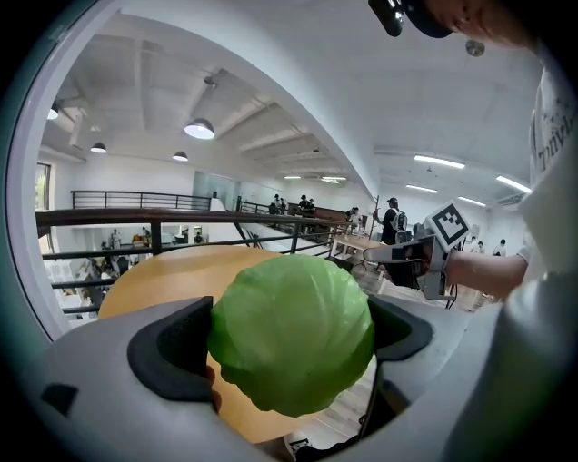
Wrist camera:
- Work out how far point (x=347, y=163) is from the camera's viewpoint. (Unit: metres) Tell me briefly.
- About 2.34 metres from the camera.
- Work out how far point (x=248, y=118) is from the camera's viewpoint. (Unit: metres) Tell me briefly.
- About 3.39 metres from the camera.
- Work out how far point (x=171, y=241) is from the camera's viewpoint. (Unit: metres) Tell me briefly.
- About 4.52 metres from the camera.
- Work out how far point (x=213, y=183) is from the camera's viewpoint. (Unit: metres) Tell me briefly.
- About 5.66 metres from the camera.
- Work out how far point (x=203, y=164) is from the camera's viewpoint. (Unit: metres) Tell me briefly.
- About 4.83 metres from the camera.
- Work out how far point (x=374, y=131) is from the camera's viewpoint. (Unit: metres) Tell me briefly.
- About 2.74 metres from the camera.
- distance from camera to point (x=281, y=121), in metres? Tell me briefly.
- It's 3.39 metres away.
